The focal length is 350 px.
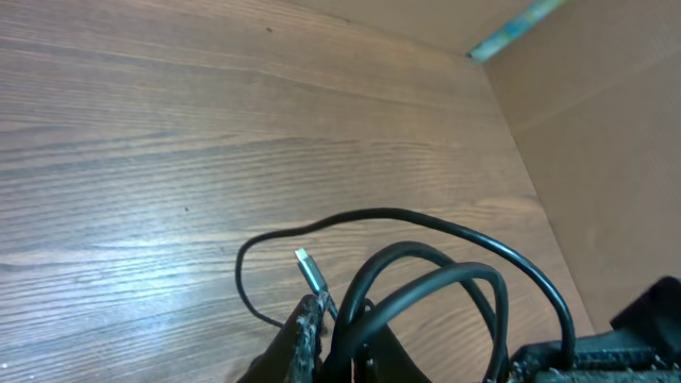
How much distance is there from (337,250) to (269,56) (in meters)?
0.30

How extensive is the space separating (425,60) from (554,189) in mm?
410

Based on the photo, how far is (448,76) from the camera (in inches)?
30.52

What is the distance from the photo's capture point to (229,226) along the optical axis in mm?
383

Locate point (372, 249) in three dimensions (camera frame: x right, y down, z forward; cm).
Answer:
(4.3, 8.0, 48.1)

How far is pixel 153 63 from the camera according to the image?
15.93 inches

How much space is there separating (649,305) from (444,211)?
41.3 centimetres

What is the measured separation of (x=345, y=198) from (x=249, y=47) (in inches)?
10.06

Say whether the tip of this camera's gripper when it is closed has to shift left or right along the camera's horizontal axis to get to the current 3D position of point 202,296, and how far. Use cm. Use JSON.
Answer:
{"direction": "left", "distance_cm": 13.8}

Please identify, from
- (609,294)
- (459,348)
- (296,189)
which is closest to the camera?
(296,189)

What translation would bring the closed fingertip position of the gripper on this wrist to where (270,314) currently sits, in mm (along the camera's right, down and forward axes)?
(-76, 99, 278)

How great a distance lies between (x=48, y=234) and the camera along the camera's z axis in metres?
0.29

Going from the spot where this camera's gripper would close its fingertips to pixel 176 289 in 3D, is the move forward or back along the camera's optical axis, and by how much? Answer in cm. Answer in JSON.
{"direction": "forward", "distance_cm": 23.8}

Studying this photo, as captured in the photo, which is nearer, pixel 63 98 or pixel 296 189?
pixel 63 98

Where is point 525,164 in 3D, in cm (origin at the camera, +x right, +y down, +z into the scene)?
(43.7, -6.6, 82.0)

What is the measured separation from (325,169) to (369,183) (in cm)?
7.7

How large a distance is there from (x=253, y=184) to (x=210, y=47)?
0.650 feet

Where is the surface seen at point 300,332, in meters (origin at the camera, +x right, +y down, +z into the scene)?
(-0.008, 0.029, 0.071)

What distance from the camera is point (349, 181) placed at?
50.3 cm

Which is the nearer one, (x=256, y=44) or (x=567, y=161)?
(x=256, y=44)

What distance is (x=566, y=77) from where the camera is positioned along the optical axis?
0.74 meters

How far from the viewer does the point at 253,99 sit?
0.46 metres

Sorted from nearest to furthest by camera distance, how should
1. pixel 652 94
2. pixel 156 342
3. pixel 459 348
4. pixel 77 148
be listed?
pixel 156 342 < pixel 77 148 < pixel 459 348 < pixel 652 94

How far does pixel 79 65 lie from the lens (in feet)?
1.18

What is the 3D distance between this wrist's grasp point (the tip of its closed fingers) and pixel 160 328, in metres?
0.29

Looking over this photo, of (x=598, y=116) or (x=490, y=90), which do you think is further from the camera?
(x=490, y=90)

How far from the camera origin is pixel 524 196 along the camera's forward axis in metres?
0.77
